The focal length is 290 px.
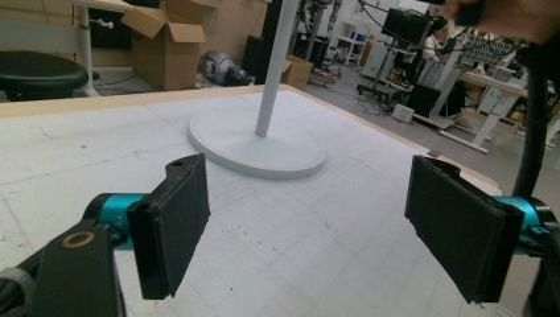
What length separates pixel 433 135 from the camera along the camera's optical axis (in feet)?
9.807

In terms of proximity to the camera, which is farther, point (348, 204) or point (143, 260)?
point (348, 204)

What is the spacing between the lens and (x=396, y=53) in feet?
12.214

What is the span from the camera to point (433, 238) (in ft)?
0.285

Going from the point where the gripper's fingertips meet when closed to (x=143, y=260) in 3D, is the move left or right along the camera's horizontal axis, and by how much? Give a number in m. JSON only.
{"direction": "left", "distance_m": 0.042}

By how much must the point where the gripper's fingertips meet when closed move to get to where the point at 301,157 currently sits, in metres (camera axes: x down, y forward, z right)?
(-0.008, 0.289, 0.021)

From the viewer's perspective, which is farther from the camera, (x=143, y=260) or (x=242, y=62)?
(x=242, y=62)

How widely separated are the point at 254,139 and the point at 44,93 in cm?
92.2

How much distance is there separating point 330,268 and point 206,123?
27.0 cm

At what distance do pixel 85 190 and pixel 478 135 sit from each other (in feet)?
11.625

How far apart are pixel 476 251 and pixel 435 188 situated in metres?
0.023

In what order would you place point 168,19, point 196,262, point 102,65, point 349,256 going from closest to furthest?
point 196,262 < point 349,256 < point 168,19 < point 102,65

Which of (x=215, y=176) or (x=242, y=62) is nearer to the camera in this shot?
(x=215, y=176)

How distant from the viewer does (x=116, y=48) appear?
93.43 inches

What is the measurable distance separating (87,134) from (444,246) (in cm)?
38.6

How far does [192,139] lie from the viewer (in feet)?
1.245

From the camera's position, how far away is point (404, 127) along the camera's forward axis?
2947 mm

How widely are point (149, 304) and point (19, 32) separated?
1.946 metres

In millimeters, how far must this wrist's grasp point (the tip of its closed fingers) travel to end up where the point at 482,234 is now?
61

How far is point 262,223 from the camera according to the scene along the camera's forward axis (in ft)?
0.926

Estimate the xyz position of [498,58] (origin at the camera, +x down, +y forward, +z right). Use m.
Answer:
(-1.049, 2.989, 2.298)

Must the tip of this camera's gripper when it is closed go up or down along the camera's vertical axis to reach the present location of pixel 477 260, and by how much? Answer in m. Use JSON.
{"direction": "down", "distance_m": 0.017}

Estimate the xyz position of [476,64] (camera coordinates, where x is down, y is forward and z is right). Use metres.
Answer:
(-1.054, 3.174, 2.188)

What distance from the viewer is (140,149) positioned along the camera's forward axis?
341 mm

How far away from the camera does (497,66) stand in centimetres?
297.4

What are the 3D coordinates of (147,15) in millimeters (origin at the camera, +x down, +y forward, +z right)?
(-1025, 2036, -952)

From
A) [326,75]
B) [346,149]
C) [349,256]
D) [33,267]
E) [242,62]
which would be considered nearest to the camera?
[33,267]
